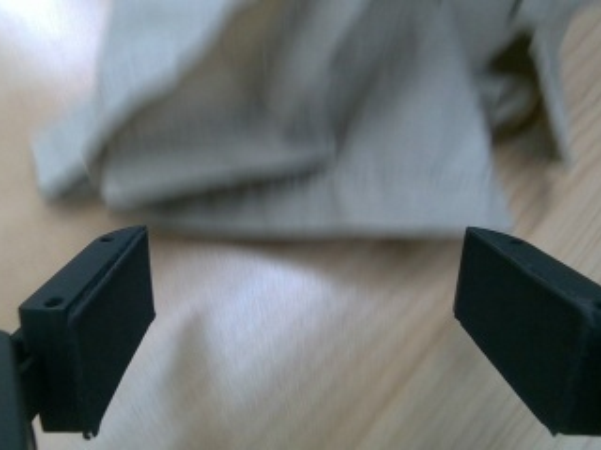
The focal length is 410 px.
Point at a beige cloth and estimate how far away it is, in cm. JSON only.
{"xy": [286, 117], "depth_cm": 12.0}
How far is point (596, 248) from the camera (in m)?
0.13
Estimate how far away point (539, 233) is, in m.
0.14
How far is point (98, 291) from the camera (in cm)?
7.1
